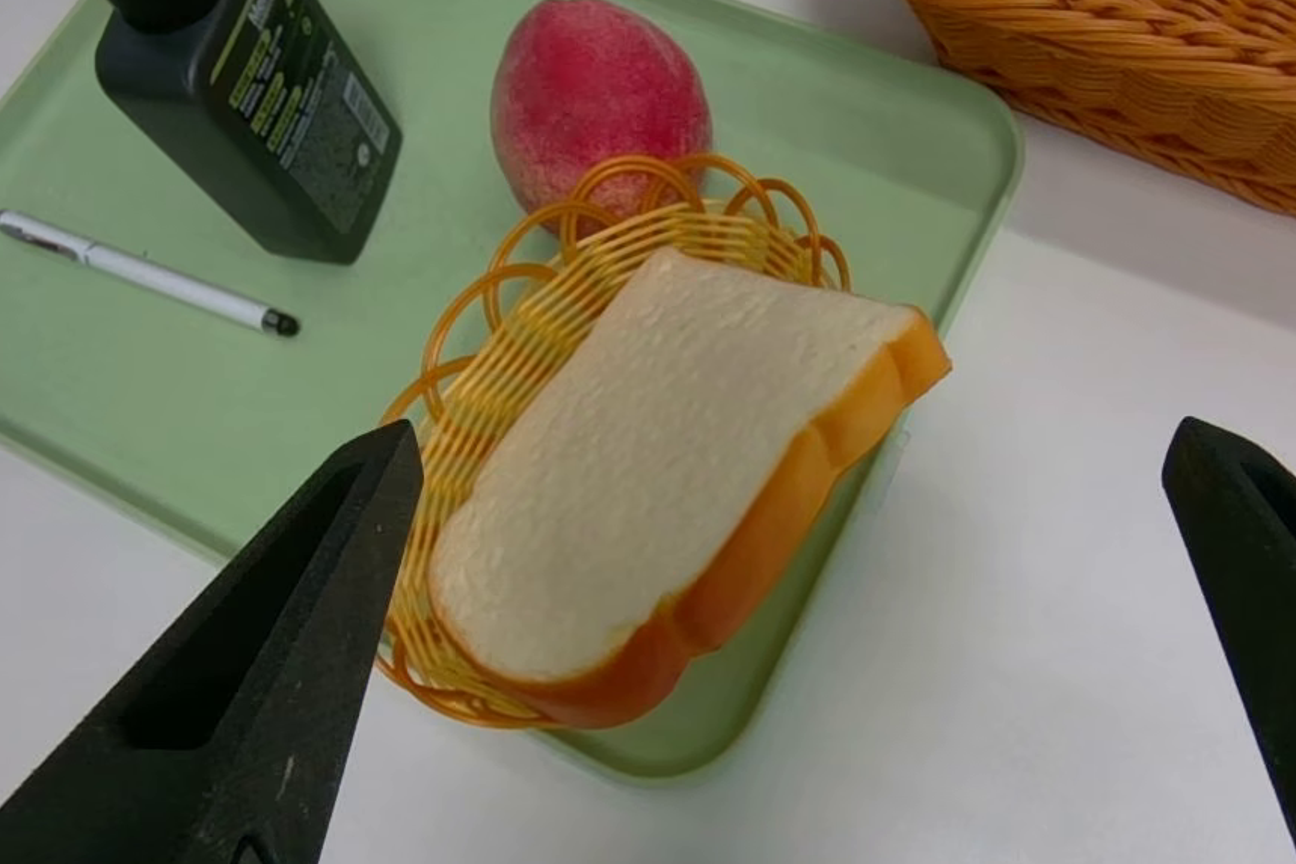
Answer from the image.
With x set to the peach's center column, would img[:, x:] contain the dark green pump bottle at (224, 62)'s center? No.
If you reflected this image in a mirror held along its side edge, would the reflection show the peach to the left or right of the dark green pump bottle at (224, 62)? Left.
